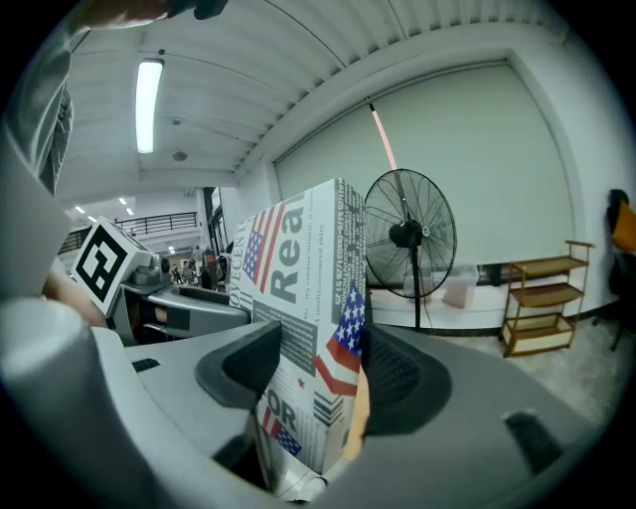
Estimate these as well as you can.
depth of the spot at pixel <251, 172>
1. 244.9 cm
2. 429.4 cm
1
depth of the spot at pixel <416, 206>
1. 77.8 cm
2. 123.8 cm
1
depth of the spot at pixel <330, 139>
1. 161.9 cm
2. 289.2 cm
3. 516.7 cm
1
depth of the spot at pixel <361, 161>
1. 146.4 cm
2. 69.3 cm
1
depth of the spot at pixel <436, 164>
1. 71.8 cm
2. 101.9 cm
2
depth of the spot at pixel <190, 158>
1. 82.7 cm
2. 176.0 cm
2
